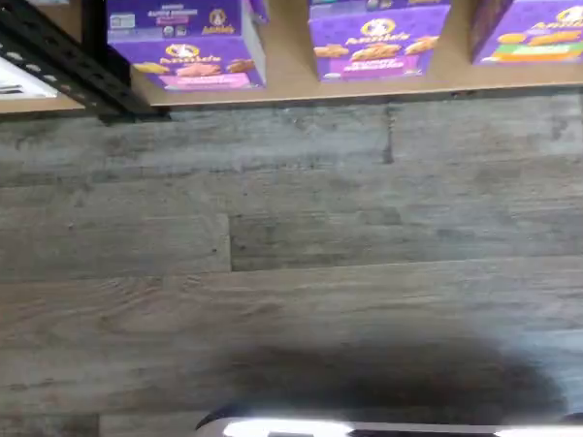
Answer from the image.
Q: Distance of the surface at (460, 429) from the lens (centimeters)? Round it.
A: 55 cm
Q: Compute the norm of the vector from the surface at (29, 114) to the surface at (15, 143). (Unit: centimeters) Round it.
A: 5 cm
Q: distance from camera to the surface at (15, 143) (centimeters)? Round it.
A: 89 cm
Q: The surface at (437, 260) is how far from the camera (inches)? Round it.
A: 32 in
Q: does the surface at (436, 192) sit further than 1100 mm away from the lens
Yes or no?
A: no
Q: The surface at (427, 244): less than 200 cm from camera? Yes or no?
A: yes
